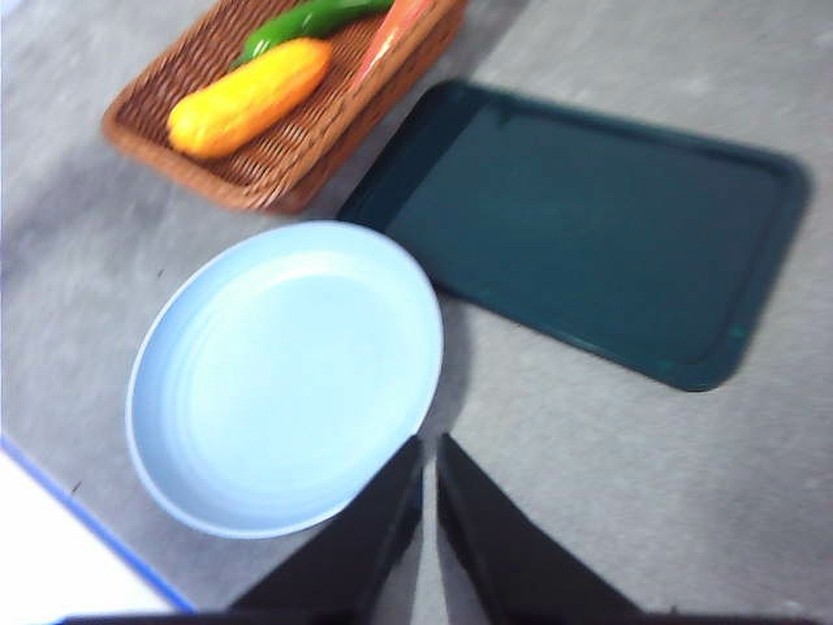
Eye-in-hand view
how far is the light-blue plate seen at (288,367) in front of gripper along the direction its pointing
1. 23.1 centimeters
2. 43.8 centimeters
1. 23.1 centimeters
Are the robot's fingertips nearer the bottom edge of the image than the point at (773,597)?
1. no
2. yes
1. no
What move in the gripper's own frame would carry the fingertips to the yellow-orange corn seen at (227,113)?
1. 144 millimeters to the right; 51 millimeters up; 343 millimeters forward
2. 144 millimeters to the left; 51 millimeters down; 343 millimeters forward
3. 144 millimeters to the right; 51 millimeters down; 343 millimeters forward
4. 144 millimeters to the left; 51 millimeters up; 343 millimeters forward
4. 144 millimeters to the left; 51 millimeters up; 343 millimeters forward
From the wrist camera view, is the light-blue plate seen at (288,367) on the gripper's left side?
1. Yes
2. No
1. Yes
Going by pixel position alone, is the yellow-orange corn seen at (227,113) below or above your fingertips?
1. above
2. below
1. above
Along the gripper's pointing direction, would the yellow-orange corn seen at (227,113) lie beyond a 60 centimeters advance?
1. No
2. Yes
1. No
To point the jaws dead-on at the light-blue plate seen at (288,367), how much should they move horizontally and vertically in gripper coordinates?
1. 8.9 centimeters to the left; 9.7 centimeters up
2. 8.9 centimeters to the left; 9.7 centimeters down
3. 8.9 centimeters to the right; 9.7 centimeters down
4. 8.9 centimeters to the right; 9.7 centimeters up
2. 8.9 centimeters to the left; 9.7 centimeters down
